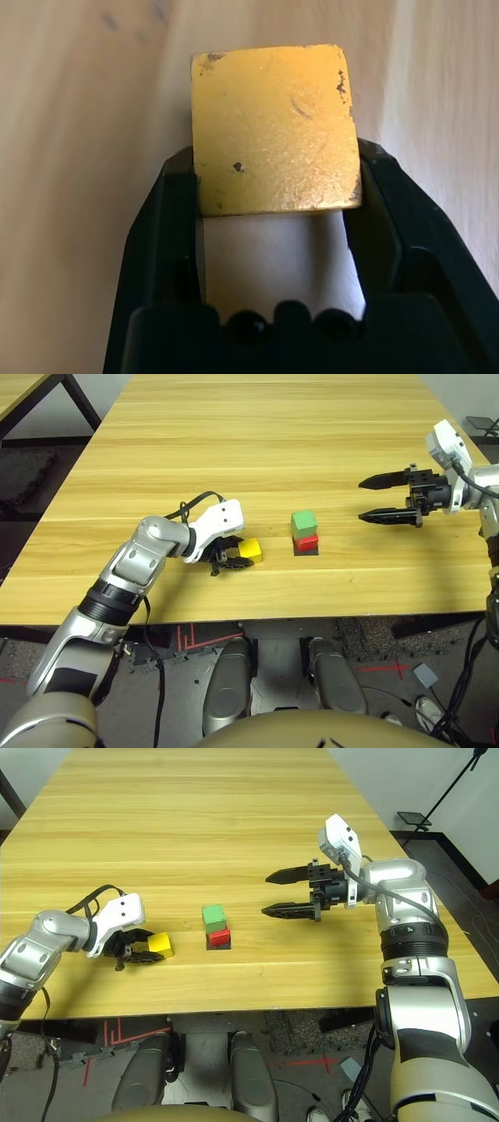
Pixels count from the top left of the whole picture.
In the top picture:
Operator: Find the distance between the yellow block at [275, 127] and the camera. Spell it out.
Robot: Five inches
